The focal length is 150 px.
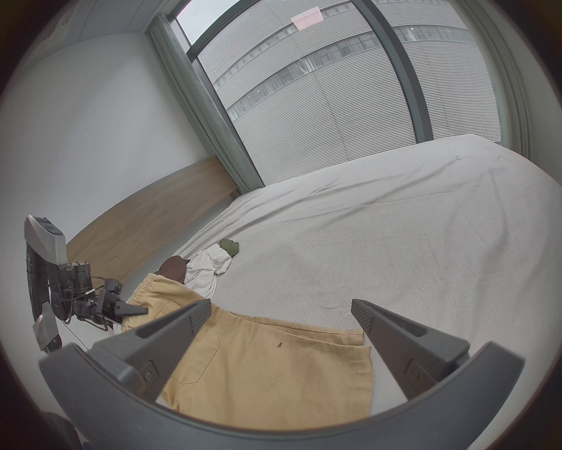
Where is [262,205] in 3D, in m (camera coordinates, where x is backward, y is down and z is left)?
(-0.853, -0.115, 0.101)

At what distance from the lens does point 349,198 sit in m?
0.475

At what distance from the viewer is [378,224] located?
318mm

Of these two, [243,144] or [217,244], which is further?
[243,144]

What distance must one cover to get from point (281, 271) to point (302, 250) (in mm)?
76

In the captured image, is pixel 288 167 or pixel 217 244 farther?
pixel 288 167

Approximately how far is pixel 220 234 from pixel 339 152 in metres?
1.001

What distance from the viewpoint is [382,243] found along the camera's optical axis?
0.883ft

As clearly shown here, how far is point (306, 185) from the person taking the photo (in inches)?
32.35

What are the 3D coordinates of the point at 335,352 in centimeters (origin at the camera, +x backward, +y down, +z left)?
(-15.1, 16.3, -7.1)

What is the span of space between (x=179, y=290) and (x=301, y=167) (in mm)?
1200

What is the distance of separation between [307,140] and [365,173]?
66.0 cm

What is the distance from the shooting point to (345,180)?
62.9cm

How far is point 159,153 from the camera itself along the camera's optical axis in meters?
0.921

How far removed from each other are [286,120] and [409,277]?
1250 millimetres

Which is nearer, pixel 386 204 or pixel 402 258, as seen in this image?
pixel 402 258

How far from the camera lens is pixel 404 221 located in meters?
0.280

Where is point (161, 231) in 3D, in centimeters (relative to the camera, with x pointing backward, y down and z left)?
(-83.9, 4.0, 78.0)

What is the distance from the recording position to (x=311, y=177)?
0.927 metres

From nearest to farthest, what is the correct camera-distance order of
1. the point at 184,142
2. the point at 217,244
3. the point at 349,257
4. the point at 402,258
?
the point at 402,258 → the point at 349,257 → the point at 217,244 → the point at 184,142

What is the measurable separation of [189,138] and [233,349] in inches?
62.58

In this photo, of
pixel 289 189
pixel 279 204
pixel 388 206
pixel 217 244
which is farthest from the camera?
pixel 289 189

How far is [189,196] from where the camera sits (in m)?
1.045
